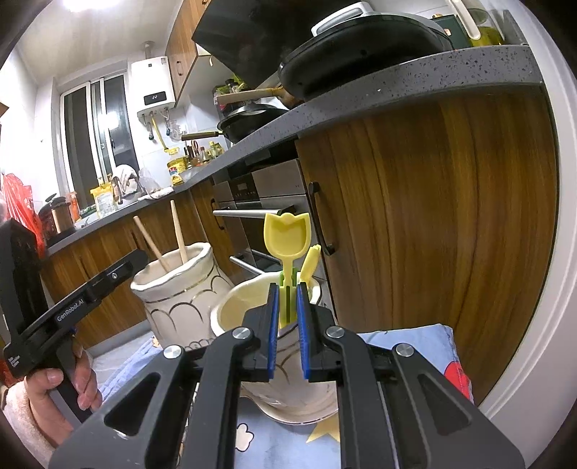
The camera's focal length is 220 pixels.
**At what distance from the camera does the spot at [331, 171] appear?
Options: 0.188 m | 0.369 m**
0.369 m

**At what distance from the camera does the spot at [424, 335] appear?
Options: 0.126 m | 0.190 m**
0.190 m

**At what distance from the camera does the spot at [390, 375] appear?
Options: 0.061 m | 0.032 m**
0.061 m

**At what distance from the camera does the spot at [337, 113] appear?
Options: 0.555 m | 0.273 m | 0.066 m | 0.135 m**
0.273 m

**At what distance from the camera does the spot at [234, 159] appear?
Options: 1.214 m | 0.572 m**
0.572 m

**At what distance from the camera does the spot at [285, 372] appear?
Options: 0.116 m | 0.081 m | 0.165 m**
0.116 m

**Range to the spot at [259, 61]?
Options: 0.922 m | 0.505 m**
0.922 m

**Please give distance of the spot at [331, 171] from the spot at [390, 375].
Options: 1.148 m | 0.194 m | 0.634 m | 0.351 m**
0.351 m

